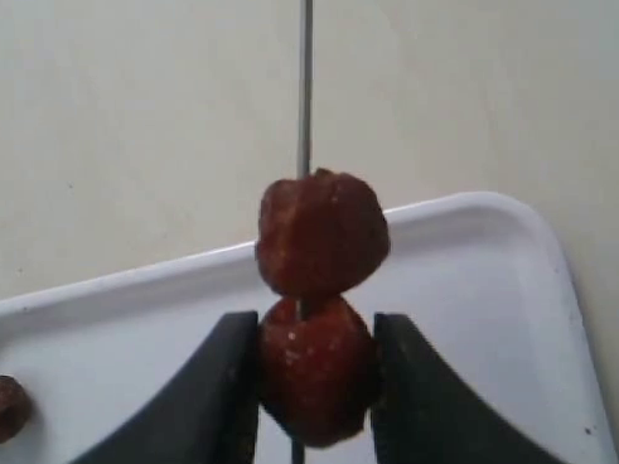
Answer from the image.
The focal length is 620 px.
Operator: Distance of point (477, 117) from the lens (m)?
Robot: 0.245m
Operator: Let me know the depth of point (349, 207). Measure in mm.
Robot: 111mm
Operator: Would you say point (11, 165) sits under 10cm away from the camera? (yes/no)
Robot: No
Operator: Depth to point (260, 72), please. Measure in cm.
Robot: 25.9cm
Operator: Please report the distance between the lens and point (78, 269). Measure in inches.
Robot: 10.7in
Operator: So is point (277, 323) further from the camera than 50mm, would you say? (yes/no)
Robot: Yes
